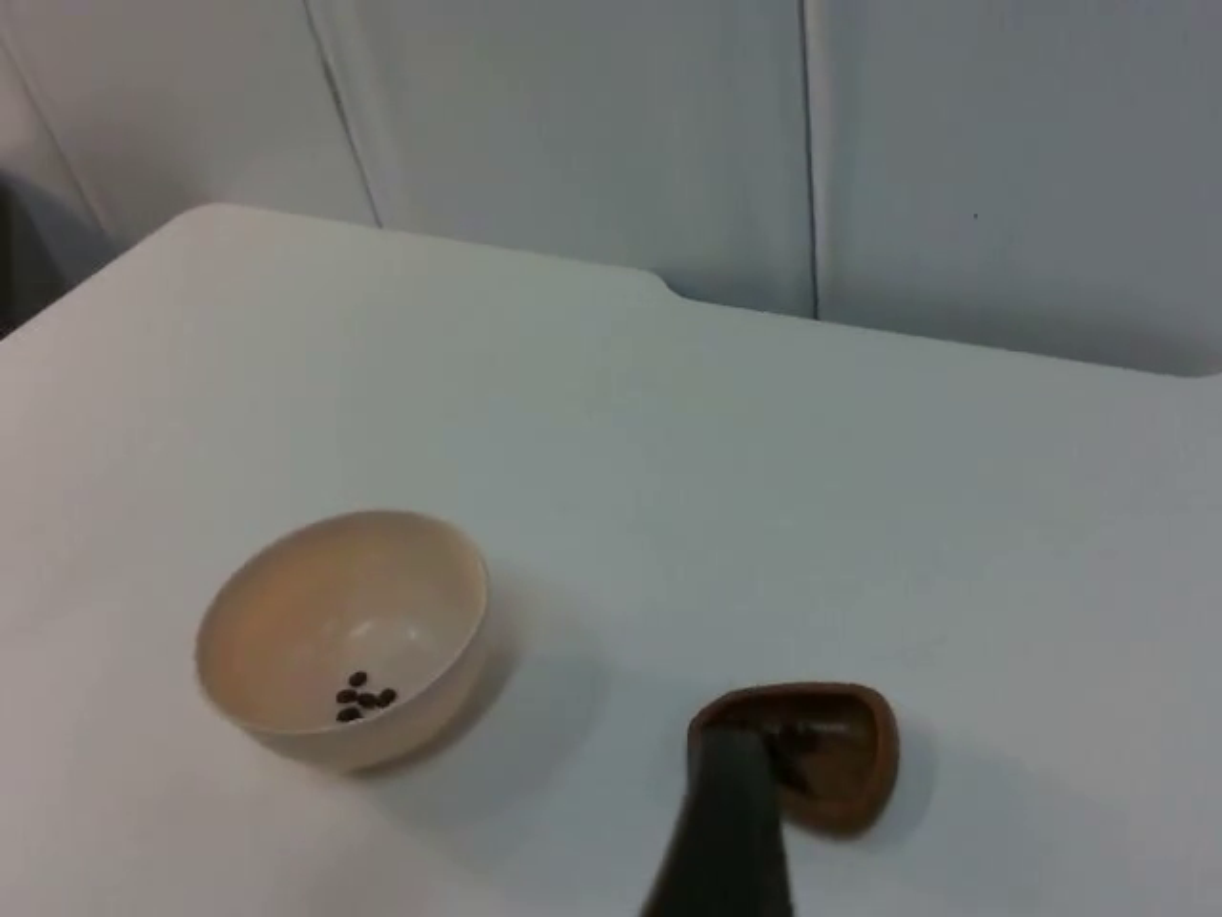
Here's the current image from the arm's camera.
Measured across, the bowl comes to 14.5 cm.
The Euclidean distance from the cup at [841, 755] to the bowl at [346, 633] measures 27.3 cm.
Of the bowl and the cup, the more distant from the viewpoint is the bowl.
